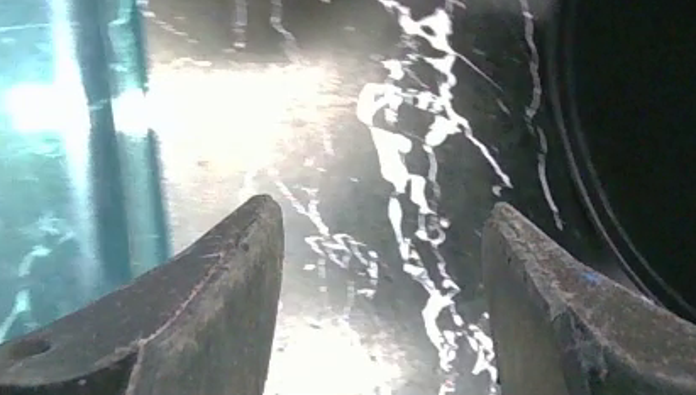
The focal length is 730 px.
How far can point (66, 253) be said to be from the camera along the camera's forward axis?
28.7 cm

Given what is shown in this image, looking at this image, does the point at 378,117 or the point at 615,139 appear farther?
the point at 615,139

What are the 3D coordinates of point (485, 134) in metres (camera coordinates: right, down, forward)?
(0.070, -0.032, 0.369)

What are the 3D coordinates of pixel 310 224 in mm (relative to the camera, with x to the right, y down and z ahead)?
(-16, 11, 328)

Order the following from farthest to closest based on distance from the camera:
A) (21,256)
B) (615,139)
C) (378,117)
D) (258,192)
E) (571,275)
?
(615,139) → (378,117) → (258,192) → (21,256) → (571,275)

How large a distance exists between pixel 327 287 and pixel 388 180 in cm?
5.7

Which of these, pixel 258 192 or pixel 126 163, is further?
pixel 258 192

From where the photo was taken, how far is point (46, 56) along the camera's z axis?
0.696ft

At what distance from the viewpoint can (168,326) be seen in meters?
0.087

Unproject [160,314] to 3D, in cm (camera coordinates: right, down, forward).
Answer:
(-2.2, 1.4, 9.0)

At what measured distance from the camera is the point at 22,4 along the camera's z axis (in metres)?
0.210

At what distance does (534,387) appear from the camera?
100mm

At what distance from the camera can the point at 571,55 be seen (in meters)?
0.359

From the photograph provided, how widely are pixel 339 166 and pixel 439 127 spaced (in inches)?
2.25

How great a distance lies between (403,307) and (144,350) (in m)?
0.272

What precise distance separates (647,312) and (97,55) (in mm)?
181

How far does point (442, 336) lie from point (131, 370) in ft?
0.958

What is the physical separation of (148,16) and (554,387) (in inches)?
10.24

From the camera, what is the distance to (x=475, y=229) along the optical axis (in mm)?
363

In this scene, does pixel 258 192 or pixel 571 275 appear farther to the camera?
pixel 258 192

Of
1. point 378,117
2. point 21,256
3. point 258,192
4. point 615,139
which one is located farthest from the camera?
point 615,139

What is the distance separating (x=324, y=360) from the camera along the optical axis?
12.88 inches

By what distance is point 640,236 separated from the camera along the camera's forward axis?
0.364 m
